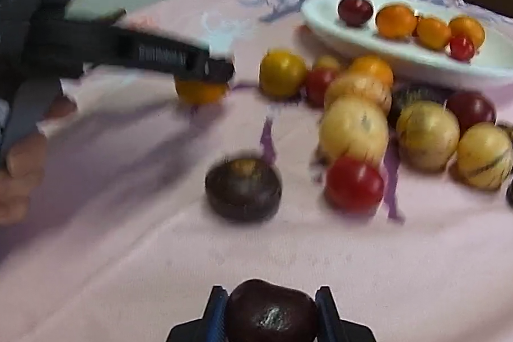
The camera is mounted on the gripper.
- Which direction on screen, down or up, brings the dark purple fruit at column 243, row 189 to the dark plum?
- down
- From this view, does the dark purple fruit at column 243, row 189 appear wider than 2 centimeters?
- yes
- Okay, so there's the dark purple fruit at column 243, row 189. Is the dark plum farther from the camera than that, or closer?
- closer
